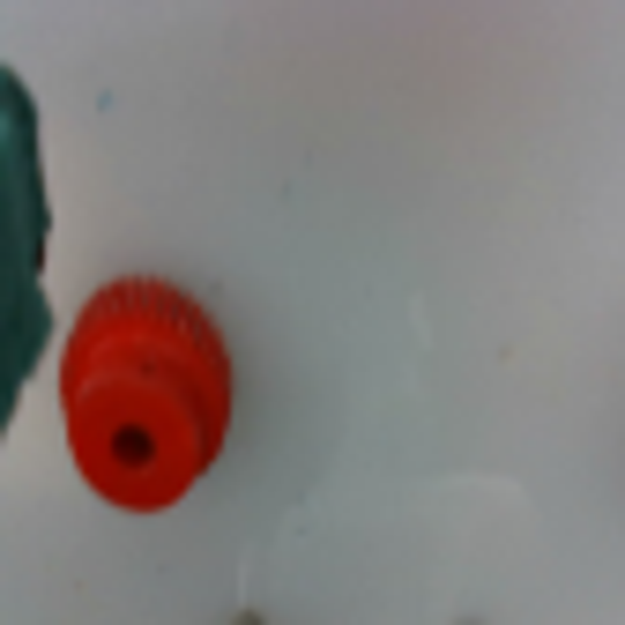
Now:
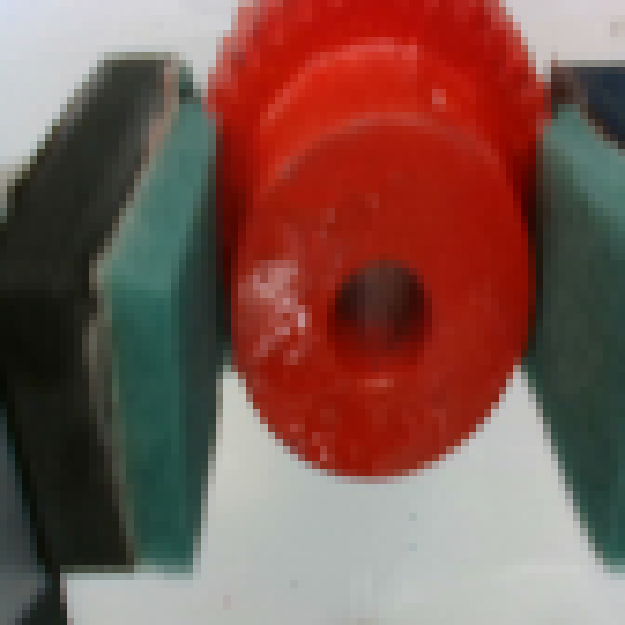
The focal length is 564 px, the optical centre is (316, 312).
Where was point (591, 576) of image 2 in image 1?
out of view
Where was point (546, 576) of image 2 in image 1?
out of view
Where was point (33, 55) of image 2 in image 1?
out of view
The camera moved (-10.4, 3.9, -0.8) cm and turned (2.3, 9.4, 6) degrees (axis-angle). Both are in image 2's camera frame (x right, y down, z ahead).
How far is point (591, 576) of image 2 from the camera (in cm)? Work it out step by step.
In image 1: out of view, so can't triangulate
Depth by eye ~ 37.1 cm
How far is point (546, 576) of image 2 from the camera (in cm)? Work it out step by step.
In image 1: out of view, so can't triangulate
Depth by eye ~ 36.4 cm
